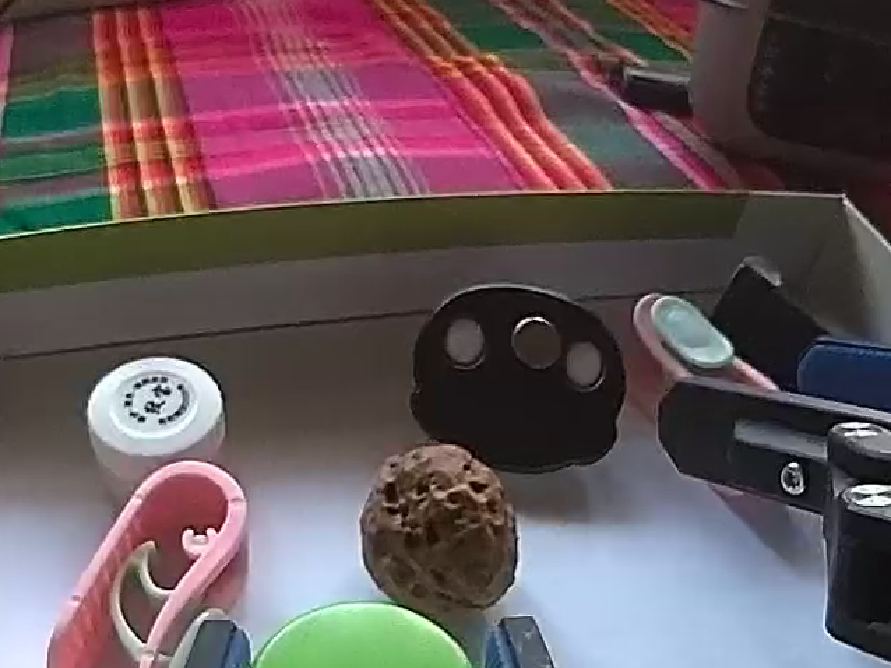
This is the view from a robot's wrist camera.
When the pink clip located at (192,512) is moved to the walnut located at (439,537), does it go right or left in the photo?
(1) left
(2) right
(2)

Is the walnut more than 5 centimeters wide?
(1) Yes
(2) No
(2)

